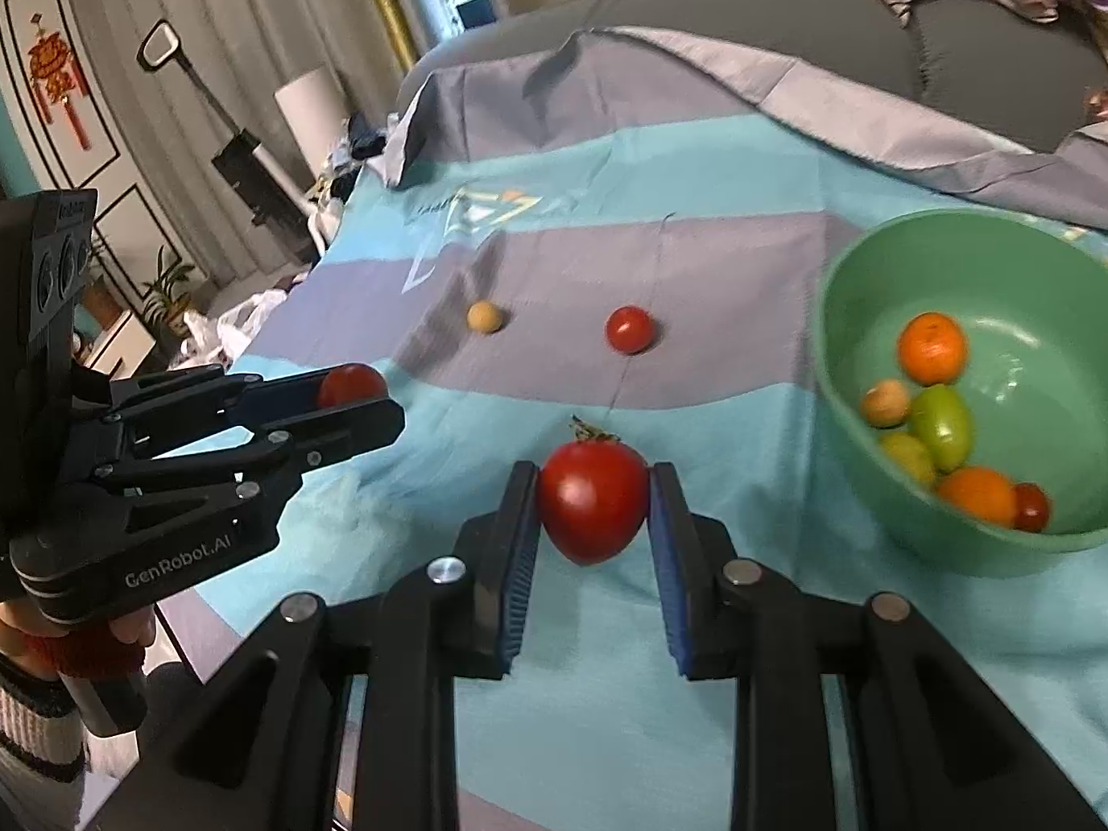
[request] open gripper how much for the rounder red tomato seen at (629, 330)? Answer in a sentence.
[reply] From the image, the width of the rounder red tomato seen at (629, 330) is estimated at 32 millimetres.
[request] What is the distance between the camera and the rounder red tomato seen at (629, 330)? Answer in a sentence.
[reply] Measured from the camera, the rounder red tomato seen at (629, 330) is 314 millimetres away.
